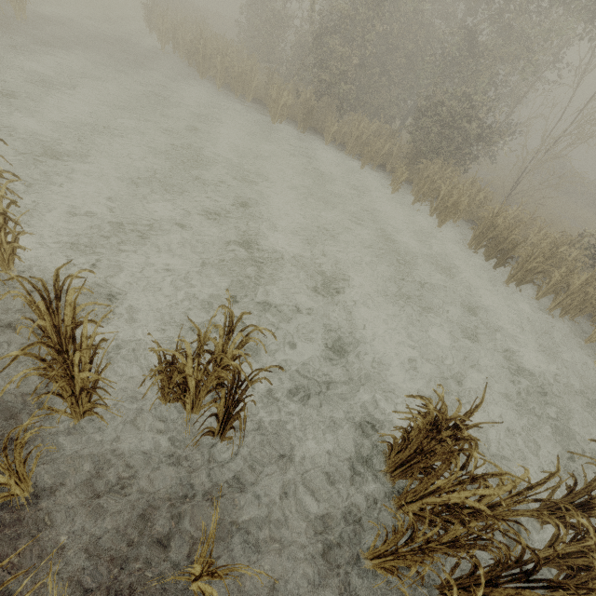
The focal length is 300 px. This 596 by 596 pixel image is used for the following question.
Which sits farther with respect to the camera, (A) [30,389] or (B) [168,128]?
(B) [168,128]

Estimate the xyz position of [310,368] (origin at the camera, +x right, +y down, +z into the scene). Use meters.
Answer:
(0.22, 1.23, 5.23)

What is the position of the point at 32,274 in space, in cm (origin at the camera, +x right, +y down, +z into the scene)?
(-420, -38, 471)

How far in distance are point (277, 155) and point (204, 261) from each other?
823 cm

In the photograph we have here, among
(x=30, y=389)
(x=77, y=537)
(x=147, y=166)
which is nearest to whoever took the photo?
(x=77, y=537)

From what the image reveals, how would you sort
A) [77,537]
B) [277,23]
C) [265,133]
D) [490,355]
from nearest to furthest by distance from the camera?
[77,537] < [490,355] < [265,133] < [277,23]

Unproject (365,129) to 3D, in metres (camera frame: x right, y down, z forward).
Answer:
(3.37, -8.40, 14.89)

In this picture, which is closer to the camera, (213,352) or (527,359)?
(213,352)

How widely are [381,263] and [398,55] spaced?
610 inches

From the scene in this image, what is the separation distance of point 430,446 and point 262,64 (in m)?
30.3

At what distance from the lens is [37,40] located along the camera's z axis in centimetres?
1234

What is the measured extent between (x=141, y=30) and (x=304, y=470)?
29965 mm

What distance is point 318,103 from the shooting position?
57.2ft

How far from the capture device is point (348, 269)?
7988mm

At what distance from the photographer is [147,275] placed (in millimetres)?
5504

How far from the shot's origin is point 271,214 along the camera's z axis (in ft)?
28.7

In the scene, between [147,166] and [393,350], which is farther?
[147,166]

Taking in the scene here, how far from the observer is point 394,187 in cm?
1338

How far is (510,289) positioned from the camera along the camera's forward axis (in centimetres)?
1055

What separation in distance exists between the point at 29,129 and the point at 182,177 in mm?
3787

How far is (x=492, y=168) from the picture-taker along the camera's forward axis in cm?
2930

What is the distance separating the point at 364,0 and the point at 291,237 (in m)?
15.0

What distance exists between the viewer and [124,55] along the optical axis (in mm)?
15125
